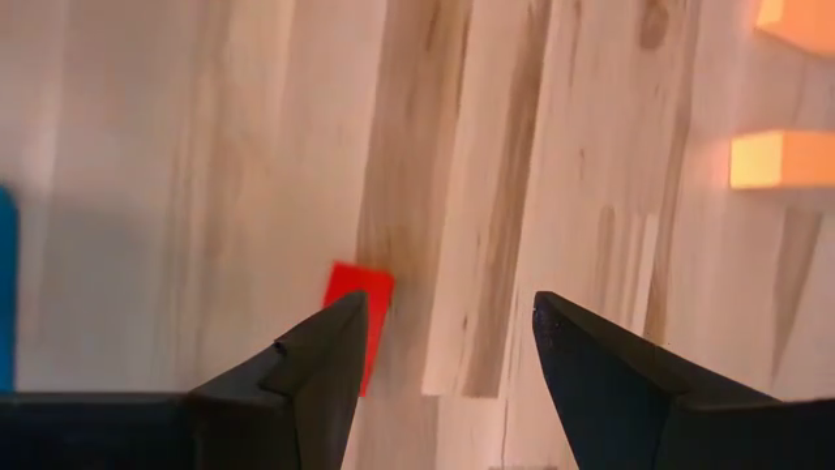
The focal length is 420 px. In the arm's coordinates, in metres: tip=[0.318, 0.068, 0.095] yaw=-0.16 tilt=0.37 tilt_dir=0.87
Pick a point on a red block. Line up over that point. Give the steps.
Red block: pixel (352, 278)
Where the gripper would land: (399, 270)
Offset right in the picture: about -0.024 m
Offset up in the picture: about -0.002 m
Picture right, in the arm's axes = (cos(yaw), sin(yaw)) = (cos(-0.16), sin(-0.16)) = (0.987, -0.159)
Picture up, in the arm's axes = (-sin(yaw), cos(yaw)) = (0.159, 0.987)
Move = offset right * picture right + offset up * picture up = -0.024 * (0.987, -0.159) + (-0.002) * (0.159, 0.987) = (-0.024, 0.002) m
Target = tip + move = (0.318, 0.068) + (-0.024, 0.002) = (0.294, 0.070) m
Length of the move = sqrt((-0.024)^2 + 0.002^2) = 0.024 m
Lined up to begin with (within 0.02 m)? 0.024 >= 0.02, so no
